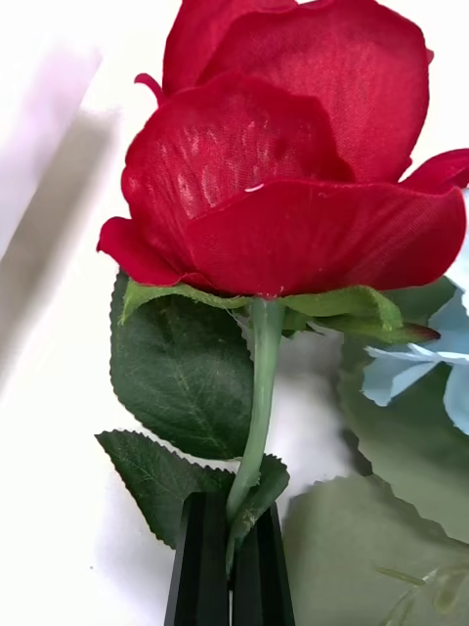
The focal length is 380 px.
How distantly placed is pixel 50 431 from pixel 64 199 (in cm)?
7.0

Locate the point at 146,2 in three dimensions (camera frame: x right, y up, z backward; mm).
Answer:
(-29, 106, -129)

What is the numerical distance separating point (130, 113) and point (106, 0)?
40 millimetres

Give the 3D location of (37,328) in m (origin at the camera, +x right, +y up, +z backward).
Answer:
(-0.058, -0.004, -0.113)

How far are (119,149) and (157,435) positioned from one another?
90 millimetres

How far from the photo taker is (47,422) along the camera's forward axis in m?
0.11

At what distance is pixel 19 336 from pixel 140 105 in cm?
8.3

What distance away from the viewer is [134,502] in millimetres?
111

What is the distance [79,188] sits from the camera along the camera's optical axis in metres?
0.12

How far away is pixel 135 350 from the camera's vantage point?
0.10 m

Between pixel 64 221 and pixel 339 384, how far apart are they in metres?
0.10

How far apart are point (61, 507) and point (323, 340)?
0.09 m

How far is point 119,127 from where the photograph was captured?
0.406 feet

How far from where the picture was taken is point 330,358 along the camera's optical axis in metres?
0.12

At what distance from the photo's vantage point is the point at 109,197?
12.1 cm

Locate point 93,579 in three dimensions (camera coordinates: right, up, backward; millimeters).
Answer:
(-39, -75, -107)

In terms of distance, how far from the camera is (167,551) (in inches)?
4.39

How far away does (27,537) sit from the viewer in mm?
106
